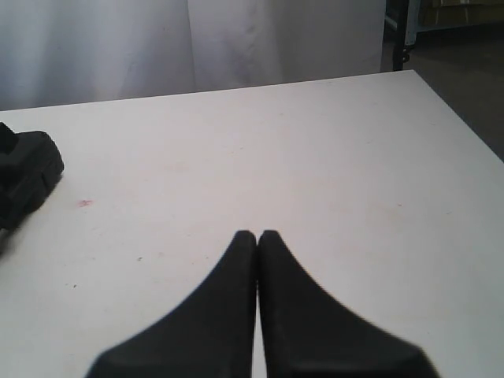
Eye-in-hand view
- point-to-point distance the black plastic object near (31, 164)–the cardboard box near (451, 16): 2.749 m
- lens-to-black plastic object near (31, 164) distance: 0.418 m
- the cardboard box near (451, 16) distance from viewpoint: 2.492 m
